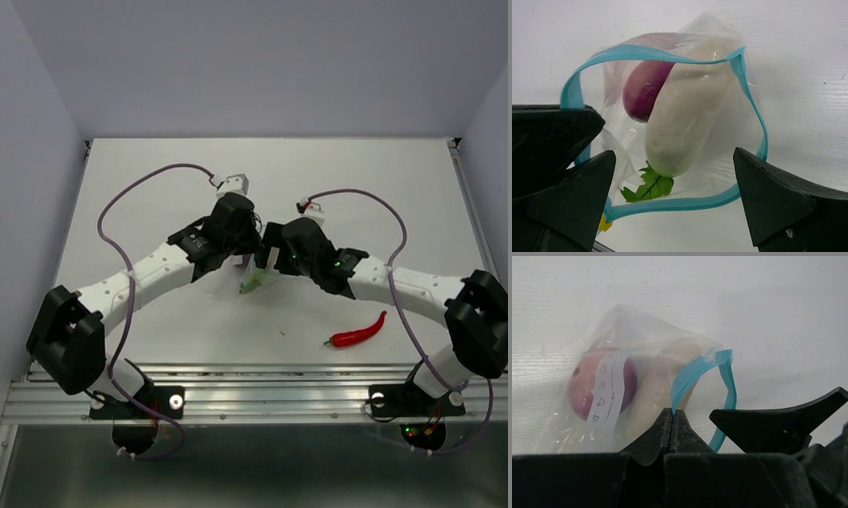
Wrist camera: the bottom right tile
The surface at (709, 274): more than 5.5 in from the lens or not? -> yes
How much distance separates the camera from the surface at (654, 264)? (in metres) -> Roughly 0.291 m from the viewpoint.
